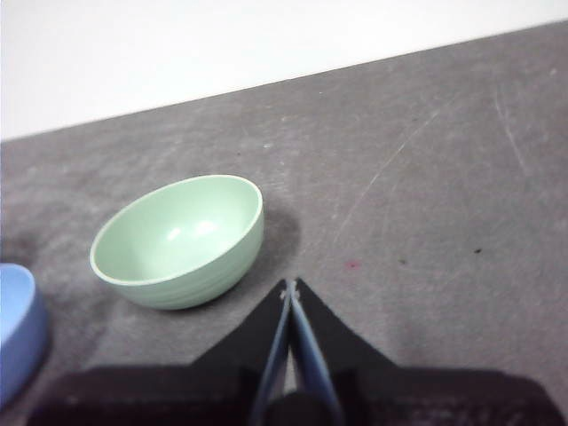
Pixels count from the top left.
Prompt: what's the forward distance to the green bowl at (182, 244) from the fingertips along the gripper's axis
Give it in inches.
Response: Approximately 8.5 in.

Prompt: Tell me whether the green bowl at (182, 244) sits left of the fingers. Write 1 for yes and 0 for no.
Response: 1

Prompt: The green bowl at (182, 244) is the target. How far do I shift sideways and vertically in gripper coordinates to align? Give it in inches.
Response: Left by 3.9 in; down by 3.5 in.

